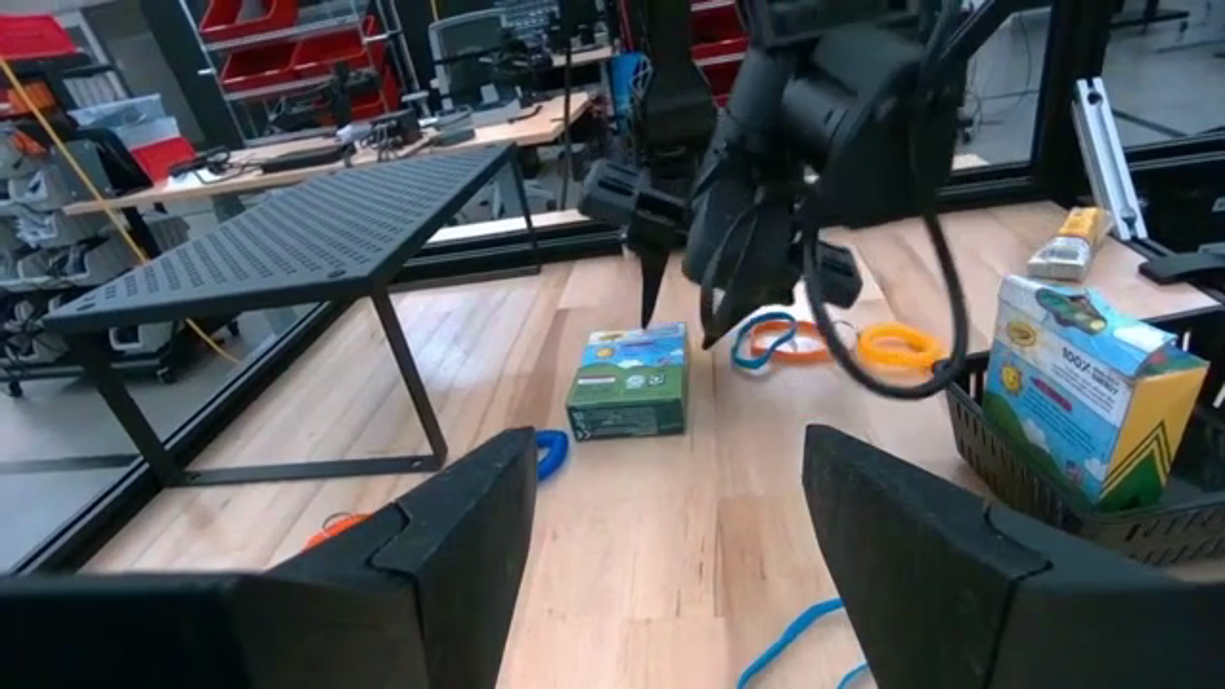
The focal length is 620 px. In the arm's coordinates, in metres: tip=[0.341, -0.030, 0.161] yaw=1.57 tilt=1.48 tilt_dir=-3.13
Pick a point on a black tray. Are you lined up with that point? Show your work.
Black tray: at (1172, 533)
Where the gripper would land, going straight down: below the image
Error right in the image ≈ 0.183 m
Error up in the image ≈ 0.094 m
Image right, in the arm's axes = (cos(yaw), sin(yaw)) = (cos(1.57), sin(1.57)) = (0.001, 1.000)
Image up, in the arm's axes = (-sin(yaw), cos(yaw)) = (-1.000, 0.001)
Move = error right · image right + error up · image up = 0.183 · (0.001, 1.000) + 0.094 · (-1.000, 0.001) = (-0.094, 0.183) m
New position = tip + move = (0.341, -0.030) + (-0.094, 0.183) = (0.247, 0.153) m
Distance to move = √((-0.094)² + 0.183²) = 0.206 m
Lined up (within 0.02 m)? 0.206 ≥ 0.02, so no
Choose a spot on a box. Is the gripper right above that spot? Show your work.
Box: at (626, 399)
Where the gripper would land, going straight down: below the image
Error right in the image ≈ -0.026 m
Error up in the image ≈ 0.240 m
Image right, in the arm's axes = (cos(yaw), sin(yaw)) = (cos(1.57), sin(1.57)) = (0.001, 1.000)
Image up, in the arm's axes = (-sin(yaw), cos(yaw)) = (-1.000, 0.001)
Move = error right · image right + error up · image up = -0.026 · (0.001, 1.000) + 0.240 · (-1.000, 0.001) = (-0.240, -0.026) m
New position = tip + move = (0.341, -0.030) + (-0.240, -0.026) = (0.101, -0.056) m
Distance to move = √((-0.240)² + (-0.026)²) = 0.241 m
Lined up (within 0.02 m)? 0.241 ≥ 0.02, so no
